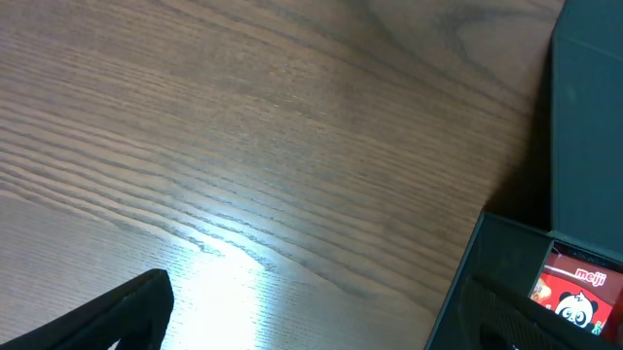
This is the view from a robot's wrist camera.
(1) tcp to the red packet at <578, 288> along the approach axis, how far
Roughly is fine.
Solution: 9 cm
(2) How should I move — left/right, up/down — so the gripper aims at the red packet at <578, 288>? Roughly is fine.
Solution: Right by 18 cm; down by 9 cm
